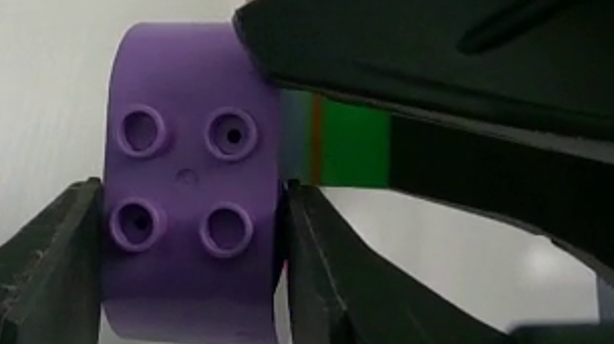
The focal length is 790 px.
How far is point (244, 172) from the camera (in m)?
0.14
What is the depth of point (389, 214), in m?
0.49
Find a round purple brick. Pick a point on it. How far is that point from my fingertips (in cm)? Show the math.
Where the fingertips would meet: at (195, 205), depth: about 14.9 cm
Round purple brick: at (194, 318), depth: about 14.1 cm
Ahead = object depth - fingertip depth = 14.1 - 14.9 = -0.8 cm
Right of the fingertips: about 0.0 cm
Down from the fingertips: about 1.9 cm
Distance = sqrt(ahead^2 + right^2 + down^2) = sqrt((-0.8)^2 + 0.0^2 + 1.9^2) = 2.1 cm
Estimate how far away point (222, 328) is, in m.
0.14
